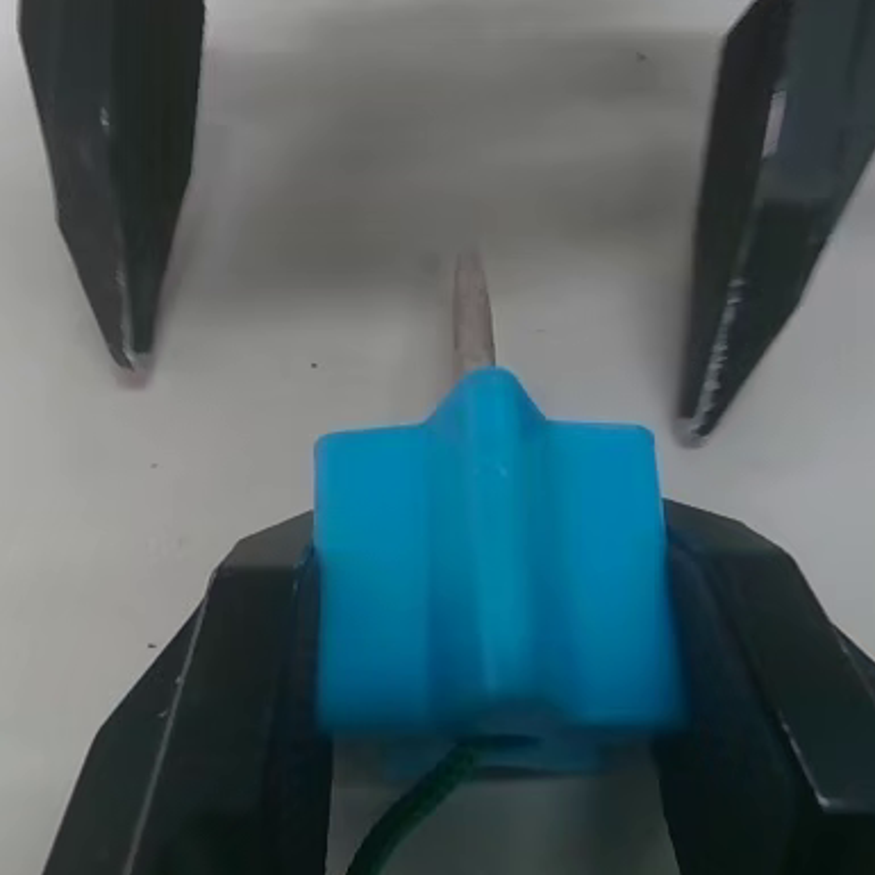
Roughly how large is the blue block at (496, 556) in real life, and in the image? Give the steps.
Actual size ≈ 3.1 cm
Edge pixels: (492, 369), (501, 737)
Size in the image = sqrt((501 - 492)^2 + (737 - 369)^2) = 368 px
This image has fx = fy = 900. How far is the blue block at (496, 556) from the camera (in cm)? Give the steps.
Depth = focal length * actual size / size in the image = 900 * 3.1 / 368 = 7.6 cm
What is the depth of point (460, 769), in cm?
8.1
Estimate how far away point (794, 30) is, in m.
0.093
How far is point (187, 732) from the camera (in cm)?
6.1
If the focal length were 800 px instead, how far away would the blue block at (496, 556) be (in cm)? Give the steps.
Depth = focal length * actual size / size in the image = 800 * 3.1 / 368 = 6.7 cm
